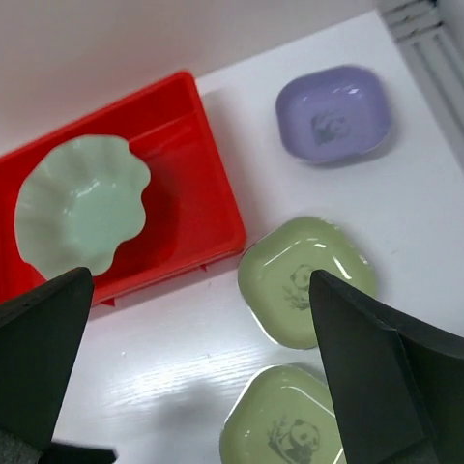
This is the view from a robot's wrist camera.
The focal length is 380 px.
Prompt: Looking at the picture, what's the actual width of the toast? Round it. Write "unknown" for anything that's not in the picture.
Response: unknown

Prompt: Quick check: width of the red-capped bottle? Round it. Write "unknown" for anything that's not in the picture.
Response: unknown

